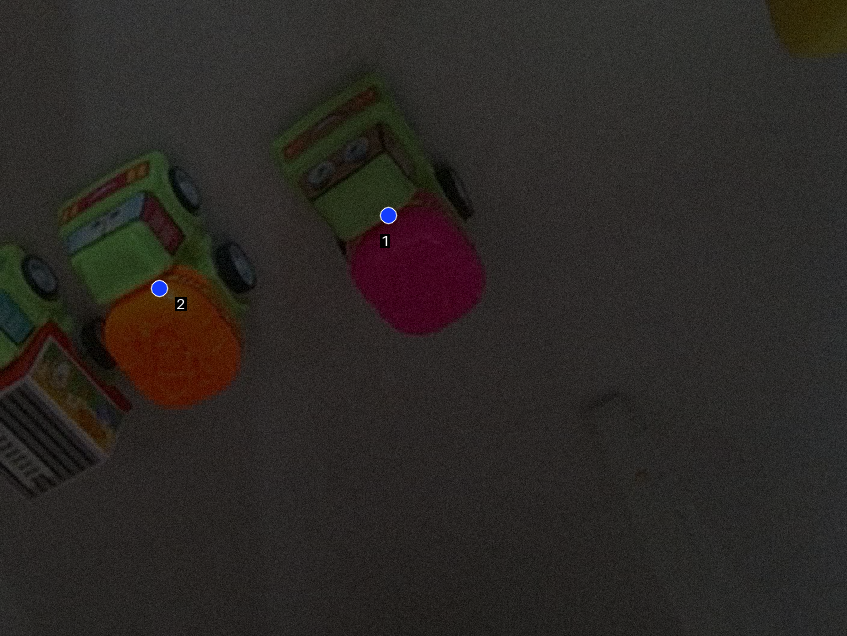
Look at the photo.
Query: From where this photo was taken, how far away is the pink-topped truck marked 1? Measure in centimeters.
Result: 19.7
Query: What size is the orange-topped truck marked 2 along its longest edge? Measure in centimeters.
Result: 5.5
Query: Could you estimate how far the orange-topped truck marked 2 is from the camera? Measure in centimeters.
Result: 20.2
